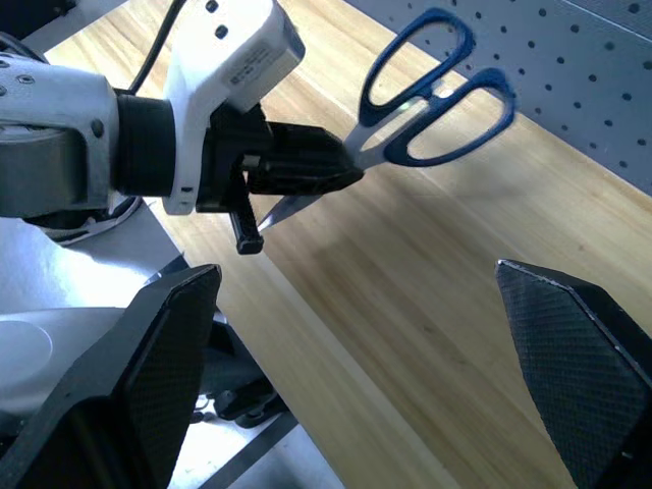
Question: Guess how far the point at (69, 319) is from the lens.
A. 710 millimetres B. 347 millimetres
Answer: B

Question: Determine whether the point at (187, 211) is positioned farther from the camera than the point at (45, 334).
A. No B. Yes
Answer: A

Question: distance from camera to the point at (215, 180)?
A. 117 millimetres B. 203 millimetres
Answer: B

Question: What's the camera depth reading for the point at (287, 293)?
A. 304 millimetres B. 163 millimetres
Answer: A

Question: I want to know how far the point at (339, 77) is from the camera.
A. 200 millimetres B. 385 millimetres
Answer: B

